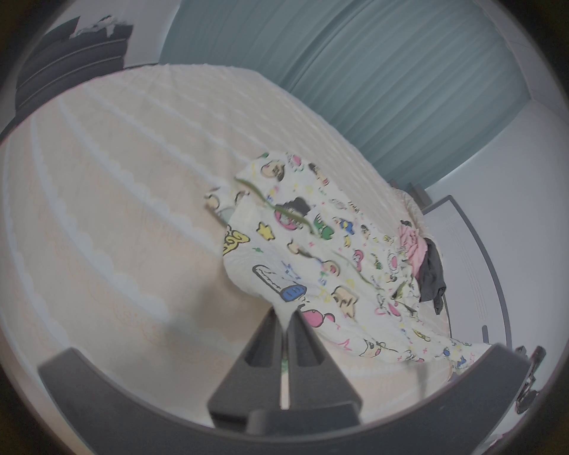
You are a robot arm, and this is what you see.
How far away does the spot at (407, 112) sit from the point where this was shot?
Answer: 88.2 cm, roughly.
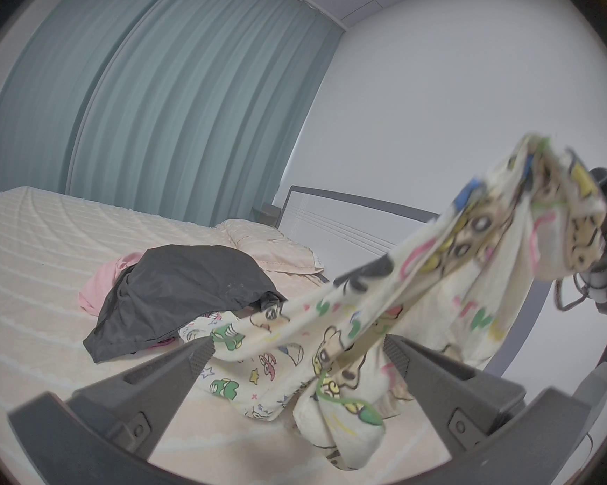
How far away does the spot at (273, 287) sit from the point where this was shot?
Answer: 48.2 cm, roughly.
